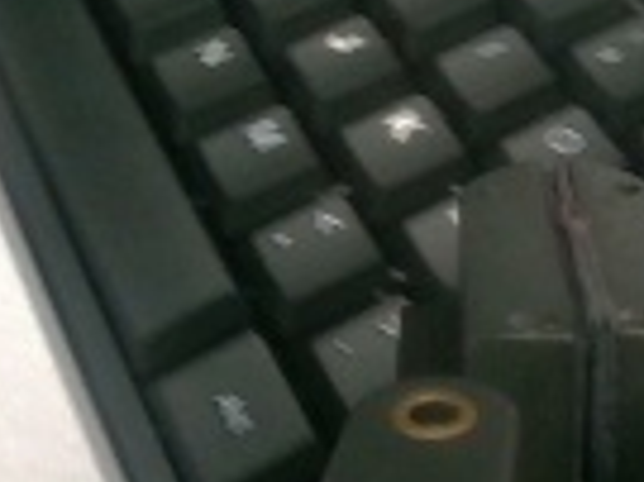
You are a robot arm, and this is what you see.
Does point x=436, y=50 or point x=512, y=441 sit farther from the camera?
Point x=436, y=50.
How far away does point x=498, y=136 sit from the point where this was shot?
153 millimeters.
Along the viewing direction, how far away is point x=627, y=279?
82 millimeters.
